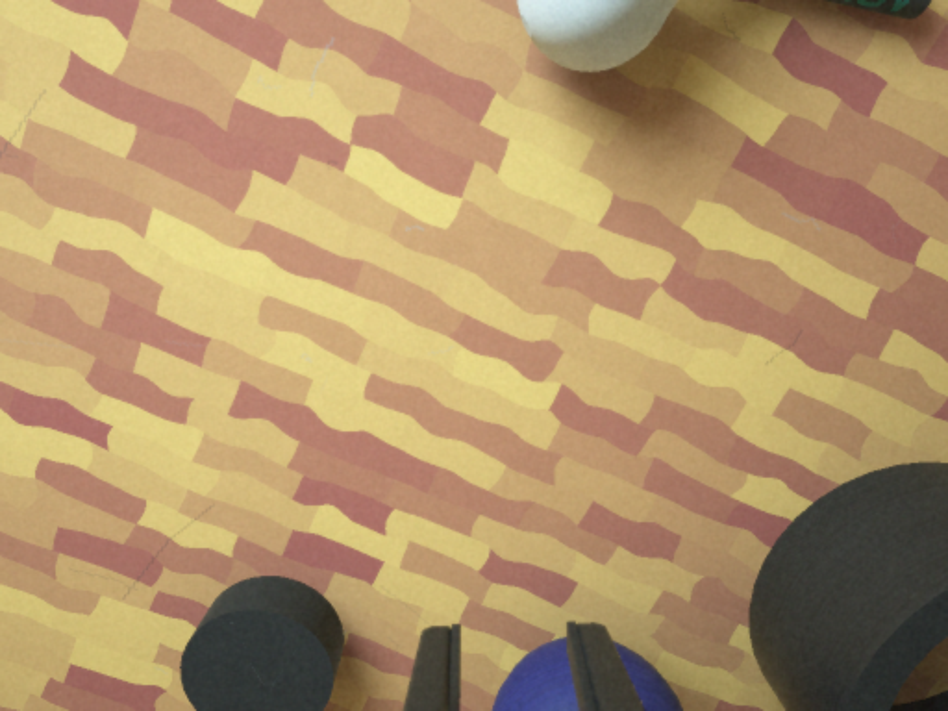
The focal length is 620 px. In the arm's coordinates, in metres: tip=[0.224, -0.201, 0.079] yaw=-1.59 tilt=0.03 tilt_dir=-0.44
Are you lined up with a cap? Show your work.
Cap: pixel (263, 648)
Spot straight below the gripper: (495, 480)
Error right in the picture ≈ -0.067 m
Error up in the picture ≈ -0.042 m
Picture right, in the arm's axes = (cos(yaw), sin(yaw)) = (cos(-1.59), sin(-1.59)) = (-0.019, -1.000)
Picture up, in the arm's axes = (-sin(yaw), cos(yaw)) = (1.000, -0.019)
Move = error right × picture right + error up × picture up = -0.067 × (-0.019, -1.000) + (-0.042) × (1.000, -0.019) = (-0.041, 0.068) m
Target = tip + move = (0.224, -0.201) + (-0.041, 0.068) = (0.183, -0.133) m
Distance to move = √((-0.041)² + 0.068²) = 0.079 m
Lined up (within 0.02 m)? 0.079 ≥ 0.02, so no
